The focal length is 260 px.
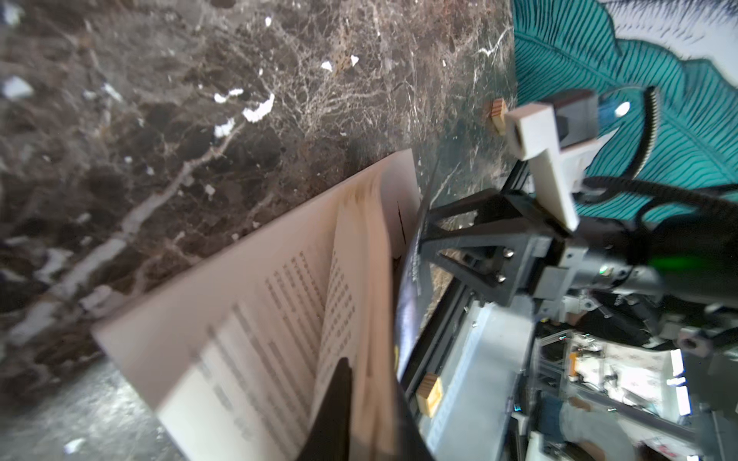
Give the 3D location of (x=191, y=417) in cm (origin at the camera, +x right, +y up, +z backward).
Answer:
(-7.8, -8.4, -11.9)

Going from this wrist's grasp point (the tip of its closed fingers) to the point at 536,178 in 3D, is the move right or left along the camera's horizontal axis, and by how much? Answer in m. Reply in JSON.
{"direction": "right", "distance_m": 0.140}

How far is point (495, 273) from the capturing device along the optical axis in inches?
8.04

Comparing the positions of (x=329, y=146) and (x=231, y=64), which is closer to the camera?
(x=231, y=64)

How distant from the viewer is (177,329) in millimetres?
113

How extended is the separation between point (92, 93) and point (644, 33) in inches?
28.14

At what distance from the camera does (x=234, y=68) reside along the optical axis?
0.413ft

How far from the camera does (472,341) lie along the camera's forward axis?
40.4 centimetres

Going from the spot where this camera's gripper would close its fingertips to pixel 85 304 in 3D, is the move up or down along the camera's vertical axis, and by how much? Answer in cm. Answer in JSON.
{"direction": "up", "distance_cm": 2.3}

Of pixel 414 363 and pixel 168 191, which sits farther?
pixel 414 363

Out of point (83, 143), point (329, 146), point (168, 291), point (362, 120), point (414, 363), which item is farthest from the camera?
point (414, 363)

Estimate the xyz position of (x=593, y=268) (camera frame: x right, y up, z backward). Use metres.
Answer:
(0.175, -0.033, -0.195)

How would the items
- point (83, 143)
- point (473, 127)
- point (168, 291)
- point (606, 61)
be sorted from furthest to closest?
point (606, 61)
point (473, 127)
point (168, 291)
point (83, 143)

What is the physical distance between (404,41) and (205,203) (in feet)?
0.684

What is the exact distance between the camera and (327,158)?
173 mm

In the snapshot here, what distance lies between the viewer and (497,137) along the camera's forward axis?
44.6 cm

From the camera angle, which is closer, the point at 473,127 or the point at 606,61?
the point at 473,127

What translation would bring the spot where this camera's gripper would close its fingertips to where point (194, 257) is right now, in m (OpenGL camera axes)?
(-0.076, 0.036, -0.025)

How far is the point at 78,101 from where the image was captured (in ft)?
0.293

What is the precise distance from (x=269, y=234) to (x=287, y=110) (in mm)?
67

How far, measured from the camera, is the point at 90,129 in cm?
9.2

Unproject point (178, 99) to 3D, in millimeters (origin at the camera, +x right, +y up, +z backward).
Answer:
(-78, 49, -110)

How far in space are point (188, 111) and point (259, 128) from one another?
32 millimetres

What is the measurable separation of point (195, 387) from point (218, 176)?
9.2 centimetres

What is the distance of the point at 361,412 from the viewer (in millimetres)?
67

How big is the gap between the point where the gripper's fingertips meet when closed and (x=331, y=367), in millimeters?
37

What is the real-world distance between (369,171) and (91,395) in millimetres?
179
